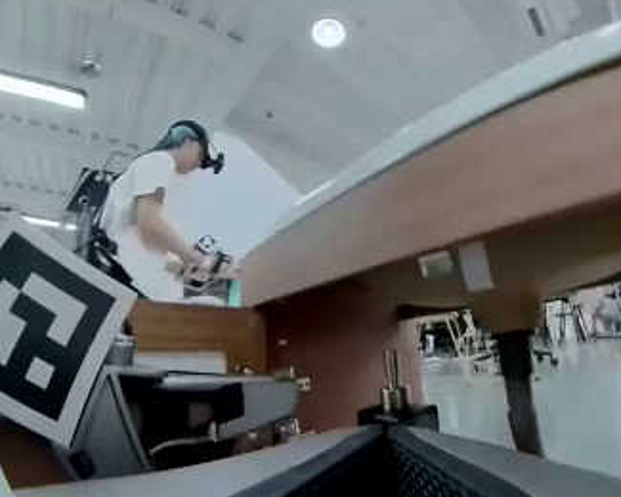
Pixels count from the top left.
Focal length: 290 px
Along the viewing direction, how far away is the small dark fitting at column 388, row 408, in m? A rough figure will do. 0.25 m
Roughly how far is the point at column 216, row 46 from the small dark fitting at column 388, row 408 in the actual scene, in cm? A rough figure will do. 271 cm
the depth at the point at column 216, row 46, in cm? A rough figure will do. 214 cm
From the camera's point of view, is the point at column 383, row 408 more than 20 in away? no
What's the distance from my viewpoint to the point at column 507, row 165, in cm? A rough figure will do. 13 cm
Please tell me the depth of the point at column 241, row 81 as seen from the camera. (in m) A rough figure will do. 2.32 m
